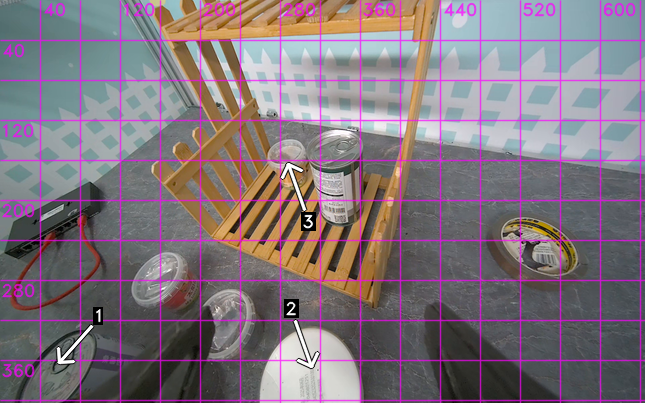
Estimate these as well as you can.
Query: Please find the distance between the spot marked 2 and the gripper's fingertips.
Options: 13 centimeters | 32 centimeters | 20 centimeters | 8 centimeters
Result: 13 centimeters
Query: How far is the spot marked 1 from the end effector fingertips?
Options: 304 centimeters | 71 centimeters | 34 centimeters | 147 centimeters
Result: 34 centimeters
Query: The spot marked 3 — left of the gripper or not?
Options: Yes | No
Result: Yes
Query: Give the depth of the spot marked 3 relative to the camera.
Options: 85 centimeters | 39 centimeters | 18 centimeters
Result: 39 centimeters
